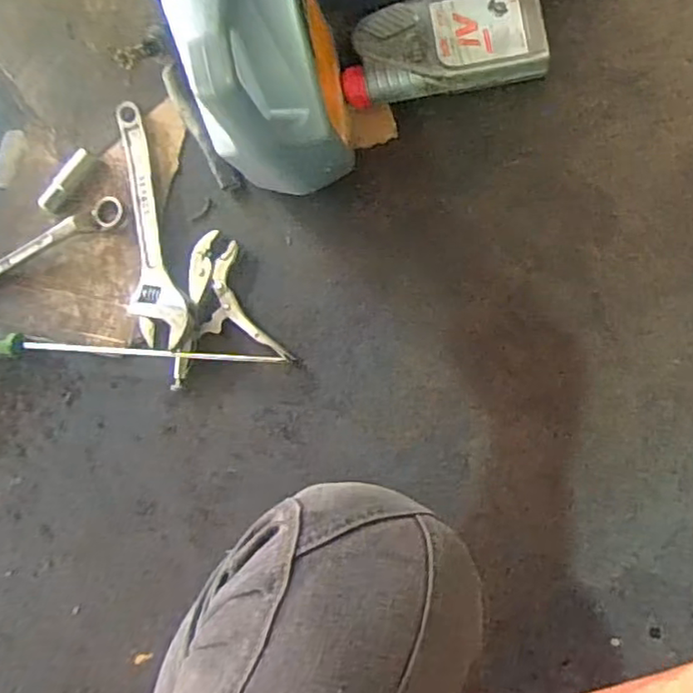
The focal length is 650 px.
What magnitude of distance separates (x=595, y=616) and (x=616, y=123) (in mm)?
540

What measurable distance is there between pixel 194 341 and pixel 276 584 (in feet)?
1.538

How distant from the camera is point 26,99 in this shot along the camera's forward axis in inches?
31.67

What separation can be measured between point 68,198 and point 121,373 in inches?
8.13

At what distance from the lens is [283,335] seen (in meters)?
0.761

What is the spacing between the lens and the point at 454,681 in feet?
1.100

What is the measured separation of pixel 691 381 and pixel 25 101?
0.826 m

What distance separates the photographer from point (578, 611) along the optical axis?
695mm

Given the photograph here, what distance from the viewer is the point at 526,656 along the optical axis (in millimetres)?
698

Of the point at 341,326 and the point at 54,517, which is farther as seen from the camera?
the point at 54,517

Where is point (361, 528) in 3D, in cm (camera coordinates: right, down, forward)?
(1.1, 8.9, 34.5)

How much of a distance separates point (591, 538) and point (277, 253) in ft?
1.546

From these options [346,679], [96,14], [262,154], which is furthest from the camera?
[96,14]

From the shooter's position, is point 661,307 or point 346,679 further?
point 661,307

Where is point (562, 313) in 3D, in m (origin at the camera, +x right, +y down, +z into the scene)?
(0.243, -0.038, 0.697)

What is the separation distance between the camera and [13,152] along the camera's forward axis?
0.786 metres

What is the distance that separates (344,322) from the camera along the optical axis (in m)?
0.750

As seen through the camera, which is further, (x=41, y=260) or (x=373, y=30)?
(x=41, y=260)

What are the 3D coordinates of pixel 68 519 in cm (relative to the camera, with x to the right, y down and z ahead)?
(-30.3, 18.7, 84.1)

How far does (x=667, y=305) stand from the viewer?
681 mm

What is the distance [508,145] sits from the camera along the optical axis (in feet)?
2.314

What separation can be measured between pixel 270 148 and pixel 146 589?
51.3cm

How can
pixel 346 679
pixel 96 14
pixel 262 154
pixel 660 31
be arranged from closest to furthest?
pixel 346 679, pixel 262 154, pixel 660 31, pixel 96 14
